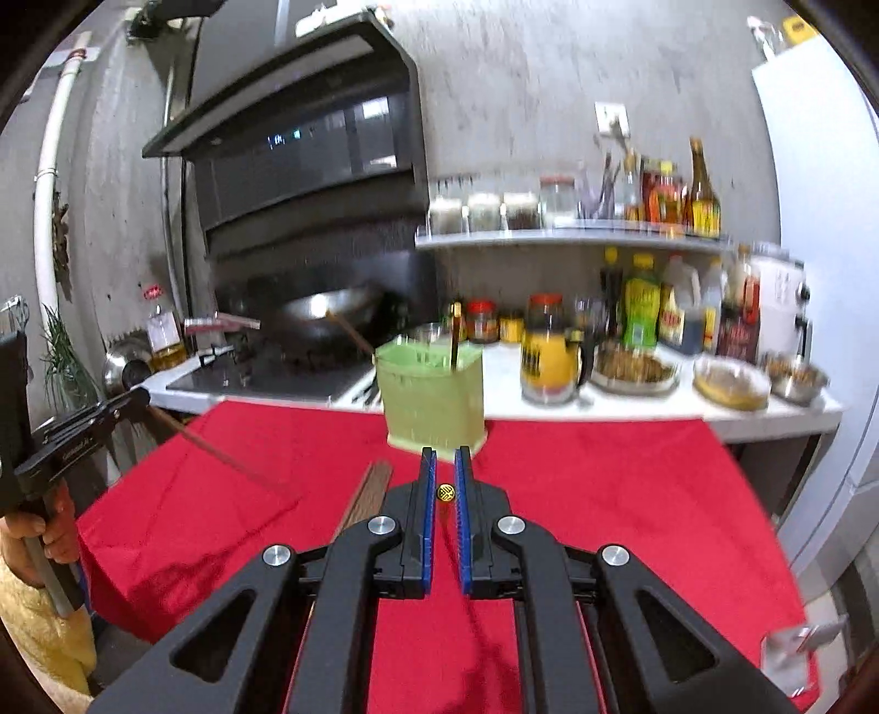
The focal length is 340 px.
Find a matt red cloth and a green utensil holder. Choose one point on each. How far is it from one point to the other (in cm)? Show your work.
Matt red cloth: at (660, 489), depth ≈ 33.2 cm
Green utensil holder: at (432, 402), depth ≈ 43.1 cm
Difference in the image plane ≈ 29.6 cm
Depth difference = 43.1 - 33.2 = 9.9 cm
Straight-line distance = sqrt(difference in the image plane^2 + depth difference^2) = sqrt(29.6^2 + 9.9^2) = 31.2 cm
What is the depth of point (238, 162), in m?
0.83
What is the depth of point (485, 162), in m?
0.76
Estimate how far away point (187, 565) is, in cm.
26.4
